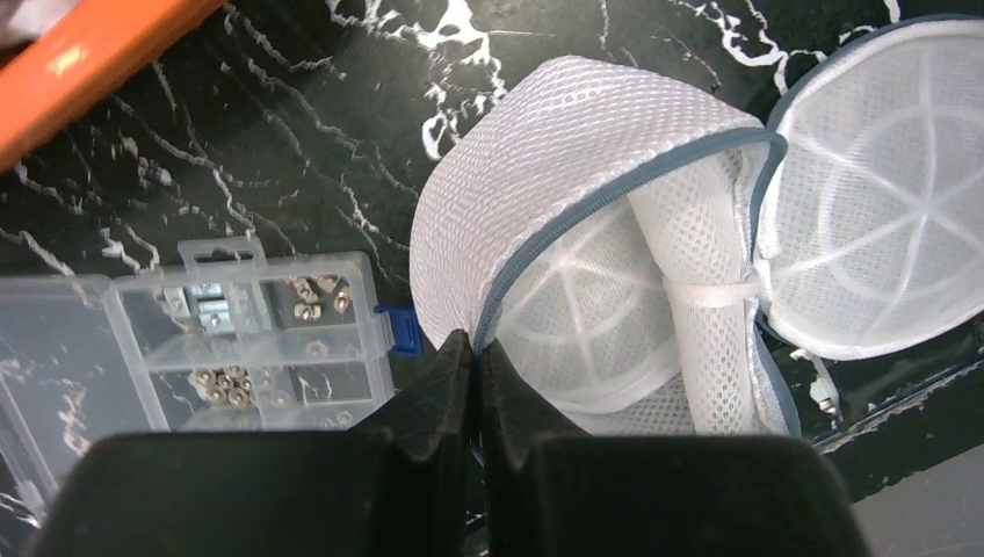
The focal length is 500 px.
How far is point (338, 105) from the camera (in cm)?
24.9
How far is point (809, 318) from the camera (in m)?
0.25
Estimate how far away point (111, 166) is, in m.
0.27
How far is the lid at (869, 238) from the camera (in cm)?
24.5
